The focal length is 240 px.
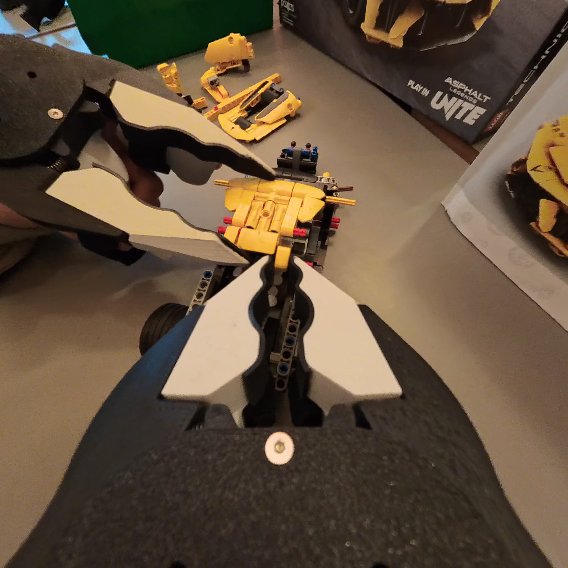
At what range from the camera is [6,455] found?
16.9 centimetres

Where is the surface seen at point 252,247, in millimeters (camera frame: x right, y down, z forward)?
(-19, -22, 147)

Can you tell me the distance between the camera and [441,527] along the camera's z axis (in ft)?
0.131

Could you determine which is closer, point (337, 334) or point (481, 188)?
point (337, 334)

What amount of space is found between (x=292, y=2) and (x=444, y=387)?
534 millimetres

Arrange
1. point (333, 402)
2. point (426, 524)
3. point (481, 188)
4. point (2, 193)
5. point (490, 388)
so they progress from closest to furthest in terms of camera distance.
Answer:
point (426, 524)
point (333, 402)
point (2, 193)
point (490, 388)
point (481, 188)

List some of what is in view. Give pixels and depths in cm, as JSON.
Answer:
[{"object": "black wheel", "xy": [160, 323], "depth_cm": 15.9}, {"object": "chassis", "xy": [289, 338], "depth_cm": 15.4}, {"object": "assembly", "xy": [270, 214], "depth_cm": 15.5}, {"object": "green bin", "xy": [168, 27], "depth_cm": 35.1}]

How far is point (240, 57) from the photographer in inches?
13.09

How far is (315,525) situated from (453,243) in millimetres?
240

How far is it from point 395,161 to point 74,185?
0.280 metres

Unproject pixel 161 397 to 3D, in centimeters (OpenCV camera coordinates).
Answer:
(-3.3, 3.0, 6.3)

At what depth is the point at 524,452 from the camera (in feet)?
0.489

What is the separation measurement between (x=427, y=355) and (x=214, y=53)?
17.86 inches

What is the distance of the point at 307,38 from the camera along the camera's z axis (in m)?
0.368

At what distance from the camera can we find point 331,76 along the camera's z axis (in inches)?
13.11

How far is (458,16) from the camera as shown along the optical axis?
0.700 feet

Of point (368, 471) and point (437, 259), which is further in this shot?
point (437, 259)

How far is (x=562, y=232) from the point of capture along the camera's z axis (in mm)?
156
